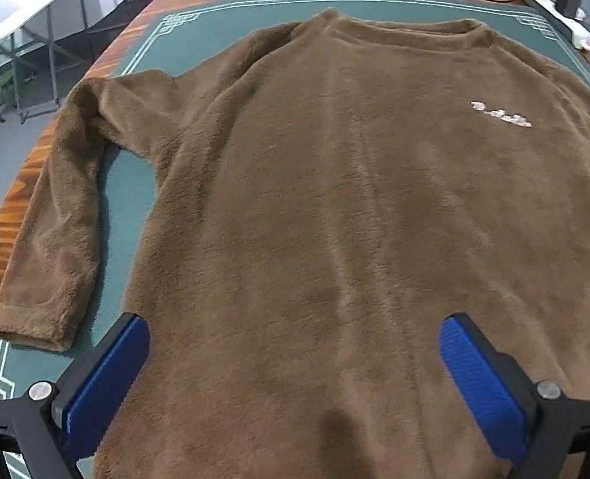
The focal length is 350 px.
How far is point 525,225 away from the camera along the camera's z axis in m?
0.230

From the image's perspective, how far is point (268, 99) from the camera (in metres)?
0.327

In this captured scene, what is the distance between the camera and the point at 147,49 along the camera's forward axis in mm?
458

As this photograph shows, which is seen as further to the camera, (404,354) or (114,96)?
(114,96)

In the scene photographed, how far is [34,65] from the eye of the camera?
1.795 metres

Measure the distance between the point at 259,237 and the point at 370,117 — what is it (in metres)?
0.156

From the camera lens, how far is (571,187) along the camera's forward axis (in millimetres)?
238

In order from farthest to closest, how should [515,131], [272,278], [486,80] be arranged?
[486,80] > [515,131] > [272,278]

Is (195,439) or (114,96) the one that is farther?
(114,96)

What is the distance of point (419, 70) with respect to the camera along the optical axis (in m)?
0.335

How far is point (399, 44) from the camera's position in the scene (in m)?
0.362

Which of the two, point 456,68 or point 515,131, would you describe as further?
point 456,68

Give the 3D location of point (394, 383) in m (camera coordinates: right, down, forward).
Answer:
(0.059, 0.087, 0.189)

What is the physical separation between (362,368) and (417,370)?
35 millimetres

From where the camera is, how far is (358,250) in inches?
9.26

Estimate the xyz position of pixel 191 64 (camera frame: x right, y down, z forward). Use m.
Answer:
(-0.140, -0.233, 0.409)

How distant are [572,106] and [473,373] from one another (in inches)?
14.65

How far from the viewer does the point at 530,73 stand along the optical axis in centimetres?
31.4

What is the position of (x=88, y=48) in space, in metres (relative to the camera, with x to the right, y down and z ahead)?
(-1.406, -1.267, 1.775)

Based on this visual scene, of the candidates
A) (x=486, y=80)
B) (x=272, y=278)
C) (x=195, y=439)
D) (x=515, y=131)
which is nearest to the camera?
(x=195, y=439)

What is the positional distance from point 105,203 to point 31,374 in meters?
0.181

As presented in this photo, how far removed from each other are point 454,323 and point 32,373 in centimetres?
32.0

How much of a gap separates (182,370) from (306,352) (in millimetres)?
82
